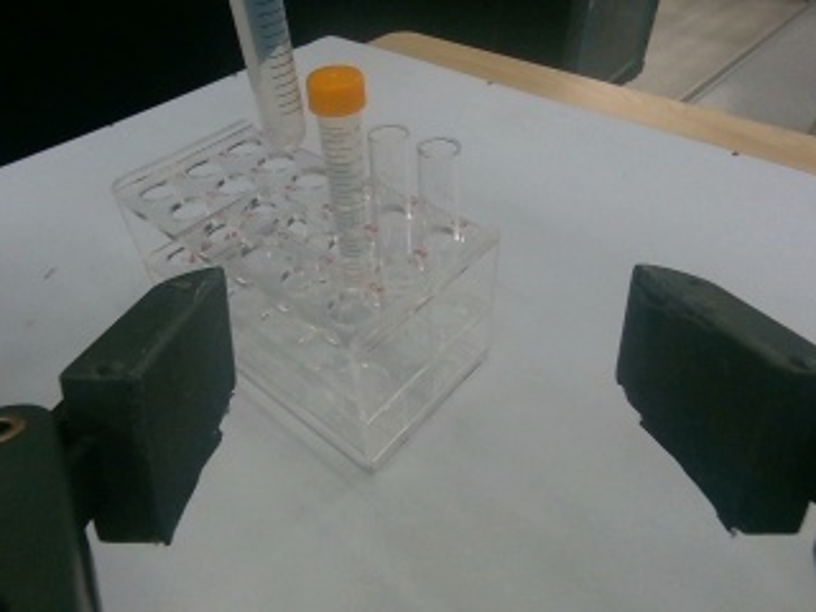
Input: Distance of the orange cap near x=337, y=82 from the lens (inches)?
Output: It's about 7.6 in away.
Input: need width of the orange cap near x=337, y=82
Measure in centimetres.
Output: Around 1.9 cm across.
